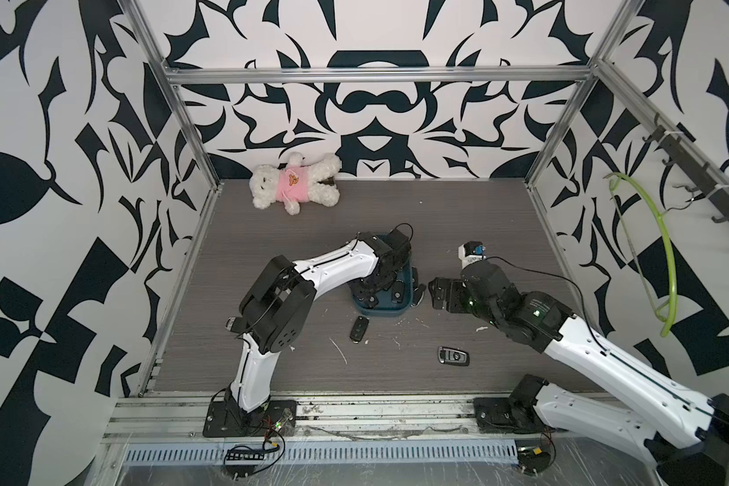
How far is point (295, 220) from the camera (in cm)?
109.9
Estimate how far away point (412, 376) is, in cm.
81.3
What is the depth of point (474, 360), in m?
0.841
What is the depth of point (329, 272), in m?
0.555
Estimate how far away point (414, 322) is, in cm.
90.1
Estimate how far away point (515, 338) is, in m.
0.533
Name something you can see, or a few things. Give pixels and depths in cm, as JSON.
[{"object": "black key below box", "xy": [359, 327], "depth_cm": 87.3}, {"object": "silver black BMW key", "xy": [452, 356], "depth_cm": 82.7}, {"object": "white plush bear pink shirt", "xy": [292, 185], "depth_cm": 110.3}]
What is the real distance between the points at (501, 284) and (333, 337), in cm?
47.8
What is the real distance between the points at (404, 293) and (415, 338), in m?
0.123
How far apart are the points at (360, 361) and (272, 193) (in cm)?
58.8
